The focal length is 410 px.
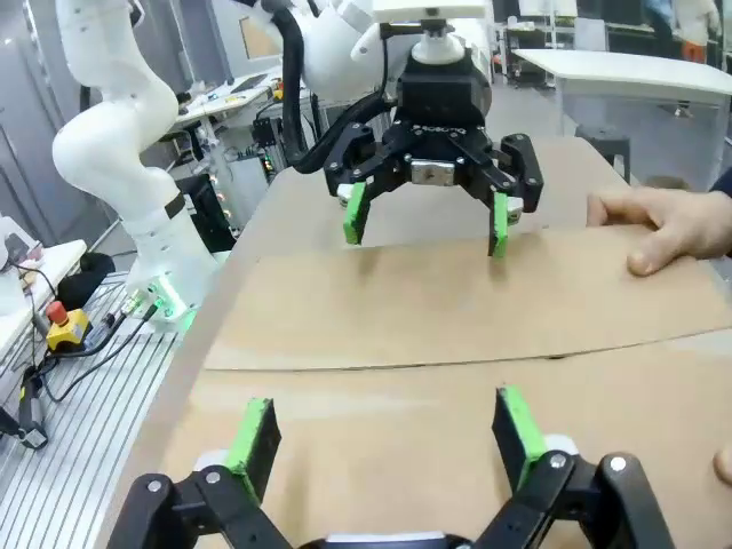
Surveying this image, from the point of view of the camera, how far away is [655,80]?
3.818 ft

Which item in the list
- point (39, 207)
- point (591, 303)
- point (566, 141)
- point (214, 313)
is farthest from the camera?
point (39, 207)

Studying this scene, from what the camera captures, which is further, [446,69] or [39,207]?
[39,207]

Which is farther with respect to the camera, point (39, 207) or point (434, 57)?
point (39, 207)

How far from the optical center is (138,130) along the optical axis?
1.763 feet

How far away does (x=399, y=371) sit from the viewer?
0.219m

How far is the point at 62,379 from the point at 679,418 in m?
0.883

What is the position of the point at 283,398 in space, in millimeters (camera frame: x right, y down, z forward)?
(-46, 63, 220)

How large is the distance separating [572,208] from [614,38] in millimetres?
6027

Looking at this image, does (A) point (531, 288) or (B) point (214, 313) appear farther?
(B) point (214, 313)

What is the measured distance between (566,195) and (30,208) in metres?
3.309

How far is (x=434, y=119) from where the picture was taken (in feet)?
0.934

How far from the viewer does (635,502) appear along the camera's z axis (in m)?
0.072

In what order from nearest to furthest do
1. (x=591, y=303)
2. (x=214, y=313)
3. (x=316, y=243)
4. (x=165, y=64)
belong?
(x=591, y=303)
(x=214, y=313)
(x=316, y=243)
(x=165, y=64)

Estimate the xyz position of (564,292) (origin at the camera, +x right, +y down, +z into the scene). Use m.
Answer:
(0.123, 0.005, 0.238)

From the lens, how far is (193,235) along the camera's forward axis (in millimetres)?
664

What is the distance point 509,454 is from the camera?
0.116 meters

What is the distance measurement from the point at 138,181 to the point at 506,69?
17.838ft

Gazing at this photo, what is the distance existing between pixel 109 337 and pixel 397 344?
60.7 cm

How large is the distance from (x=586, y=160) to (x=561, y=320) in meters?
0.511

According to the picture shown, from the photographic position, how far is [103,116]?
0.473 m

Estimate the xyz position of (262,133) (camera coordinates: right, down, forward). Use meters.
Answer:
(-0.536, -0.775, 1.996)

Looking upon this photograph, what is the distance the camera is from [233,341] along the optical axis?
0.267 m
